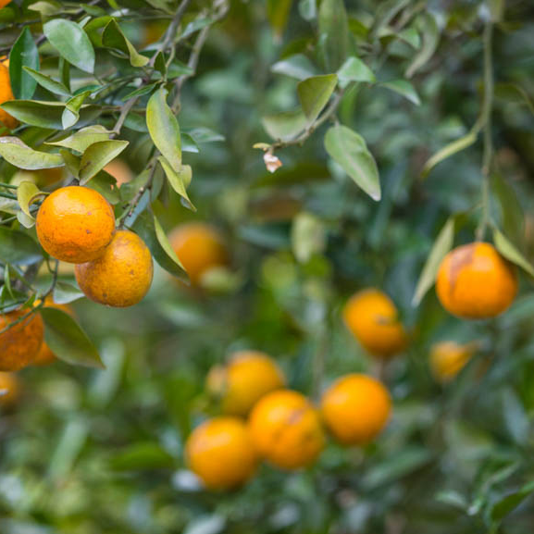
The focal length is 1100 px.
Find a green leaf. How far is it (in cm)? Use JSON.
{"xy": [435, 259], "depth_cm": 91.0}
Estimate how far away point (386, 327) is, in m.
1.138
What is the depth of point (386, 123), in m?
1.160
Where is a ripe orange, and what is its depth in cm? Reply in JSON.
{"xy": [476, 281], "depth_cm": 88.5}
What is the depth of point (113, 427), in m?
1.354
